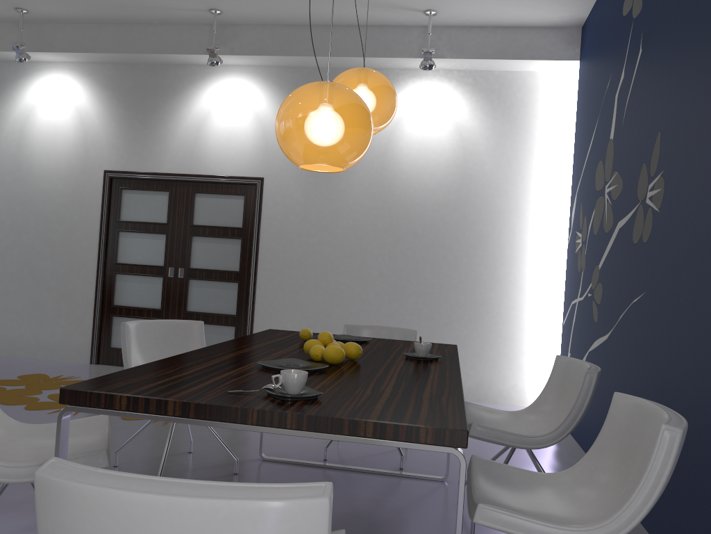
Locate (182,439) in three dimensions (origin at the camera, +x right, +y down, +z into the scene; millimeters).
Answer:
(-1120, 1120, 3998)

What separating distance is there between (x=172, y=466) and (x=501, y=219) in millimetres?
3798

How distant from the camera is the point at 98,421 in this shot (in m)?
2.42

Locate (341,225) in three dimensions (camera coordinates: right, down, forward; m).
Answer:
(-0.14, -0.41, 6.15)

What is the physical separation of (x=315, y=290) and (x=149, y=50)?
293 centimetres

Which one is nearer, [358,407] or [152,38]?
[358,407]

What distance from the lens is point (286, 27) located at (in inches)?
235

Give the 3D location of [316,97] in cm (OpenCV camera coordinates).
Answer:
(-13, -57, 208)

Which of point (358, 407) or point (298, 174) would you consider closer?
point (358, 407)

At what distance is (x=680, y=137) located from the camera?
114 inches

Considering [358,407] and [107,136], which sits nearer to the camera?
[358,407]

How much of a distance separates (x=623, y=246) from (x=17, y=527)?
347cm

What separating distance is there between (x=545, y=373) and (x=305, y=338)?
3405 mm

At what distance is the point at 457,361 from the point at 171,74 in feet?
16.3

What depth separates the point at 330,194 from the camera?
20.3ft

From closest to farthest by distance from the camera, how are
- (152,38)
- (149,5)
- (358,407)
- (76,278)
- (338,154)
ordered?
(358,407) → (338,154) → (149,5) → (152,38) → (76,278)

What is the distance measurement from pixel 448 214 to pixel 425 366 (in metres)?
3.55

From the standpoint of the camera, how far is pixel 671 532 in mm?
2699

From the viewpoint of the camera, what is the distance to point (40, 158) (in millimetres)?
6659

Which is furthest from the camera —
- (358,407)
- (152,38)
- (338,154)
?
(152,38)

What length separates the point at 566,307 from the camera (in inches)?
211

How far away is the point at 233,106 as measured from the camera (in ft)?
20.8

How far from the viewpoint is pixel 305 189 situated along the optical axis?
20.4 ft
